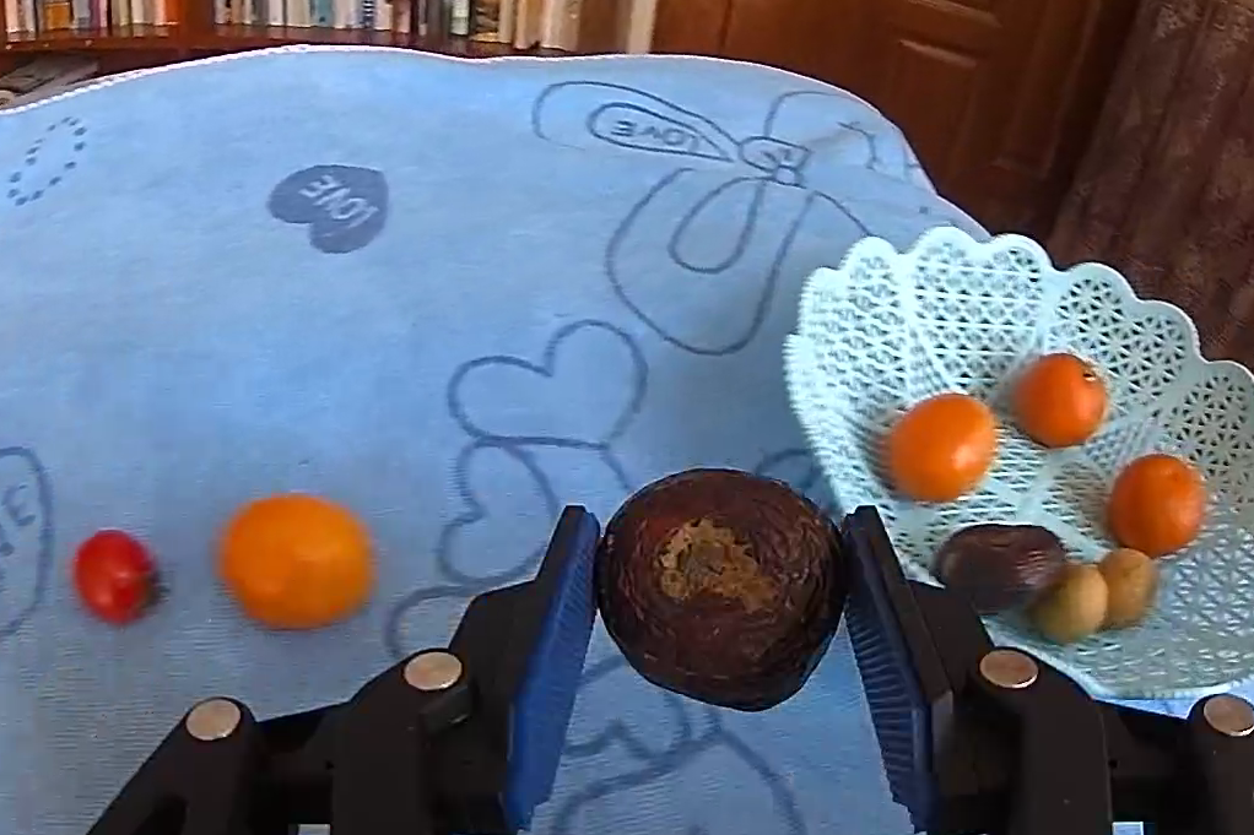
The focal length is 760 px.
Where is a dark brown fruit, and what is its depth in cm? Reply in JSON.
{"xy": [719, 568], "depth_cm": 10.9}
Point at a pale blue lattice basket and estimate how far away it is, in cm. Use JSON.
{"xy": [896, 330], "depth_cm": 29.6}
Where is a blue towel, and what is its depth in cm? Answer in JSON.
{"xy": [439, 297], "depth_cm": 29.1}
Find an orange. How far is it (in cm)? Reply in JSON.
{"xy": [296, 557], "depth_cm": 16.4}
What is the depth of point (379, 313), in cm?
27.6
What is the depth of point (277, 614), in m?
0.162
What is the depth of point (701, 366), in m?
0.289
